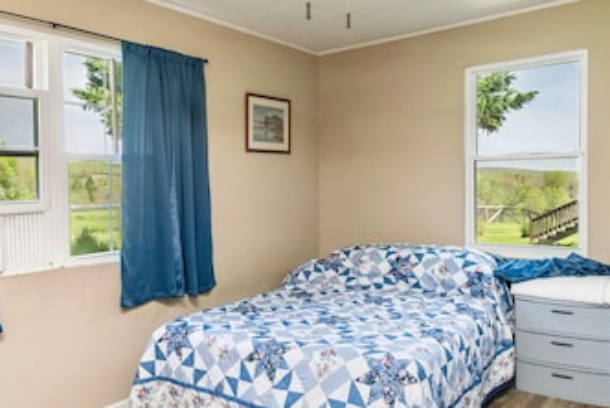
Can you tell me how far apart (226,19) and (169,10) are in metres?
0.48

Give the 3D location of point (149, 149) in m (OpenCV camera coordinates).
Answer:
(-0.96, -0.33, 3.34)

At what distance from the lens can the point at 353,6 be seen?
12.3 ft

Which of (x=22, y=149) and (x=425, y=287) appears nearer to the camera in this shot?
(x=22, y=149)

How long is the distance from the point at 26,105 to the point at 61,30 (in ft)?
1.50

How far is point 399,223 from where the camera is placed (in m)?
4.61

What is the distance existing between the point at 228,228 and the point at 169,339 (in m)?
1.24

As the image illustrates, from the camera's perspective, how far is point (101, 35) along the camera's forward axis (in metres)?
3.16

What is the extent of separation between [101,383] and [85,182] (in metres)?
1.18

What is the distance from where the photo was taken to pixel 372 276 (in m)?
4.05

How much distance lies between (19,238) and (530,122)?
3.46 metres

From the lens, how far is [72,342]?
304cm

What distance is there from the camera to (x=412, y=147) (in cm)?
453

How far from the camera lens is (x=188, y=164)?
3.58 metres

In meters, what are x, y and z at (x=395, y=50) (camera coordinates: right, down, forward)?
(0.73, -1.26, 4.59)

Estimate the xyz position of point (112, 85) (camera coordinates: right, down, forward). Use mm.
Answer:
(-1172, -720, 3285)

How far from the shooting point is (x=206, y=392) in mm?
2813

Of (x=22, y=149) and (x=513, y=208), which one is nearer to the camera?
(x=22, y=149)

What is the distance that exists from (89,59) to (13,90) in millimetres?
517

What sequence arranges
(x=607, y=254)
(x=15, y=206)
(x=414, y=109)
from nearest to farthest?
(x=15, y=206) → (x=607, y=254) → (x=414, y=109)

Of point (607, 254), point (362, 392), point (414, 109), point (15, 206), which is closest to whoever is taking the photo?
point (362, 392)

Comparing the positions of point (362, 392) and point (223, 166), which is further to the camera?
point (223, 166)

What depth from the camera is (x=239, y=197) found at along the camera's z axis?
4155 millimetres
